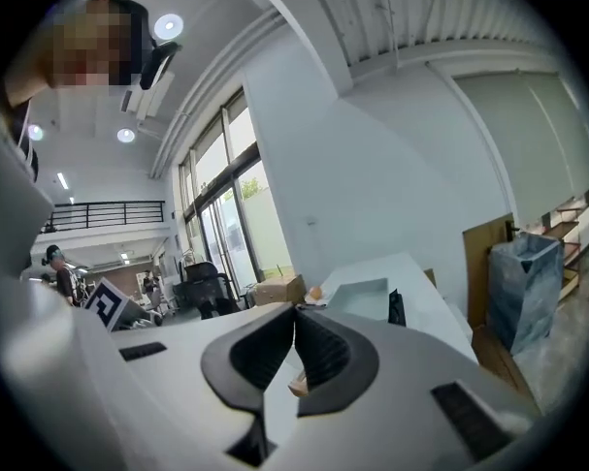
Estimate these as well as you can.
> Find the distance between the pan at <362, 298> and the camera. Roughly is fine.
About 0.4 metres.
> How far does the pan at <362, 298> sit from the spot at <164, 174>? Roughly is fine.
About 6.9 metres.
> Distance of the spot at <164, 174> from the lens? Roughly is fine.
About 4.2 metres.
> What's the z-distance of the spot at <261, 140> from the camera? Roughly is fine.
About 1.7 metres.
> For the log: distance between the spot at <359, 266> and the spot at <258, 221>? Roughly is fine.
About 1.7 metres.
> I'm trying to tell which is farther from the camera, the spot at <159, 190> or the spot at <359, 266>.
The spot at <159, 190>.
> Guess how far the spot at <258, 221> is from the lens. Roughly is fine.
About 2.3 metres.
